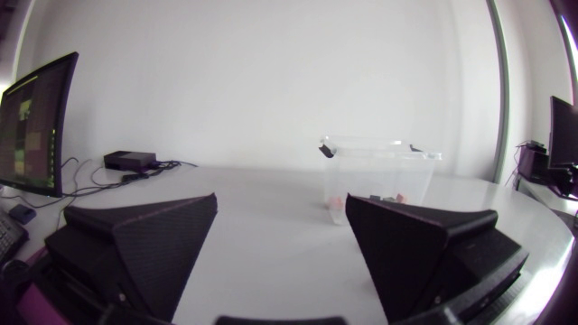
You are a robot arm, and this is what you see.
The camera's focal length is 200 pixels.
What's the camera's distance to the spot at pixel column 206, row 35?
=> 709 millimeters
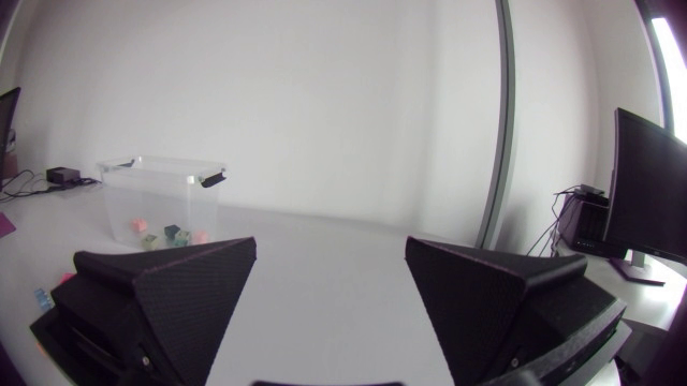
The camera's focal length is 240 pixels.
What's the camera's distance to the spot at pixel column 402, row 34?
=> 735 millimeters
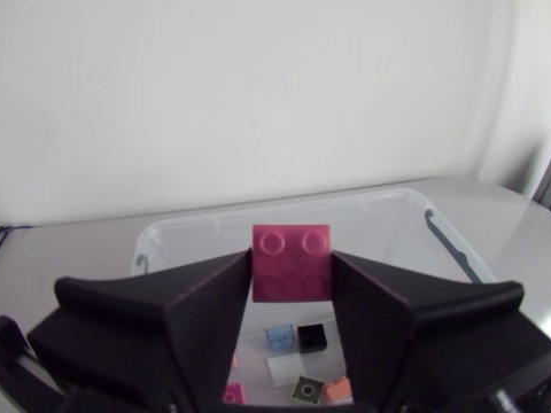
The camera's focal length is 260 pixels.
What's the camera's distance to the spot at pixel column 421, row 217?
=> 243 millimeters
